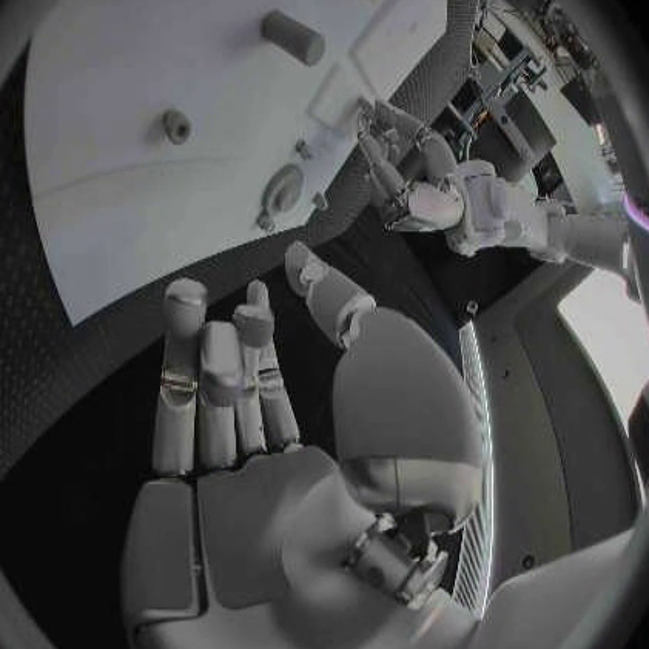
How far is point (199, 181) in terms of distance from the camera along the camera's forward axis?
0.129 metres

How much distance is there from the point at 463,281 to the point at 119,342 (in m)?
3.104

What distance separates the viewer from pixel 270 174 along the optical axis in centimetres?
20.1

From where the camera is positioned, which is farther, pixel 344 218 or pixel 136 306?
pixel 344 218

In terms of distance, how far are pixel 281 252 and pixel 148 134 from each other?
1.197 feet

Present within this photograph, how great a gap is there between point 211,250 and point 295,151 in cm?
13.2

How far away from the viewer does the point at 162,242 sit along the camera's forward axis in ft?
0.454

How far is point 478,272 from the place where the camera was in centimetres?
227.2

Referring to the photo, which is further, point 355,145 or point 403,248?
point 403,248

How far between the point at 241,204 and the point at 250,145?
6.8cm

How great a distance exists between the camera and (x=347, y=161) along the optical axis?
33.4 centimetres

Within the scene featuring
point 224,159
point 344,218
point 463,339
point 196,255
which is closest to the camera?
point 224,159

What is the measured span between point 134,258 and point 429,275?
2959 mm

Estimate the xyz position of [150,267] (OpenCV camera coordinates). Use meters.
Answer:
(-0.156, -0.043, 0.143)

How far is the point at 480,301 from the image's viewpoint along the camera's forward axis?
2.393 meters

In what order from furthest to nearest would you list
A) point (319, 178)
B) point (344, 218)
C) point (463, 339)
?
point (463, 339)
point (344, 218)
point (319, 178)

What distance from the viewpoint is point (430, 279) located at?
260.0cm

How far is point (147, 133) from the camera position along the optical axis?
6.3 centimetres

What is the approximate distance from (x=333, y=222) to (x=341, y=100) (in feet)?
1.364

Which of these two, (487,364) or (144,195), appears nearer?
(144,195)

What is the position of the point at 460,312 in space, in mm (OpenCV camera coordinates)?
(1908, -145, 2595)

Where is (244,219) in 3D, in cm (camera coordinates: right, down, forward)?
(-9.4, -10.1, 22.4)

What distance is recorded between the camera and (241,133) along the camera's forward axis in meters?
0.120
